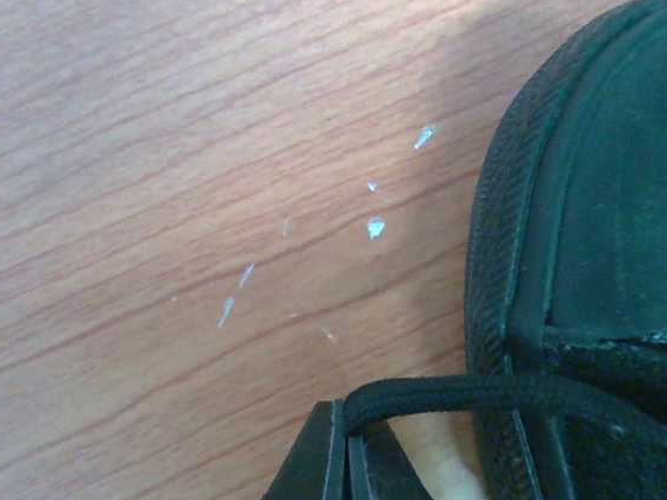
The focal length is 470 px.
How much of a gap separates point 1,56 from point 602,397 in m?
0.146

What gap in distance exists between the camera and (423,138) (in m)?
0.109

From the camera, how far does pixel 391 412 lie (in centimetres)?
7.9

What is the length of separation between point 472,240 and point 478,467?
0.050 metres

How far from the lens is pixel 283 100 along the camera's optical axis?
0.364 ft

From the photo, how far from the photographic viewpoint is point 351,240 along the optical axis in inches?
4.17

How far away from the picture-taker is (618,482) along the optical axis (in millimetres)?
67

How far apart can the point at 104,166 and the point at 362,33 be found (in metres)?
0.069

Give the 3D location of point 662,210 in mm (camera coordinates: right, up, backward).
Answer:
(48, 6, -66)

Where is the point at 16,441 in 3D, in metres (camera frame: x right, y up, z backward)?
(-0.070, -0.042, -0.101)

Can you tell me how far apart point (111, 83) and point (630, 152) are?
0.110 metres

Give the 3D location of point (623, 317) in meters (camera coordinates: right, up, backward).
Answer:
(0.042, -0.010, -0.066)

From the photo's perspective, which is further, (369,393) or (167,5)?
(167,5)

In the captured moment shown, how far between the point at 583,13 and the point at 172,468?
5.63 inches

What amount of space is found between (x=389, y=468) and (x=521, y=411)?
2.6 cm

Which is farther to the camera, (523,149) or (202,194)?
(202,194)

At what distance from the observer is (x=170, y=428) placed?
0.101 m

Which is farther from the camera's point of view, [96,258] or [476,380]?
[96,258]

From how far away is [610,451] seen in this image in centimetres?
6.7

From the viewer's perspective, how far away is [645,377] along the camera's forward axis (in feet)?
0.209

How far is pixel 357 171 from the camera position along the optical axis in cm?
10.8
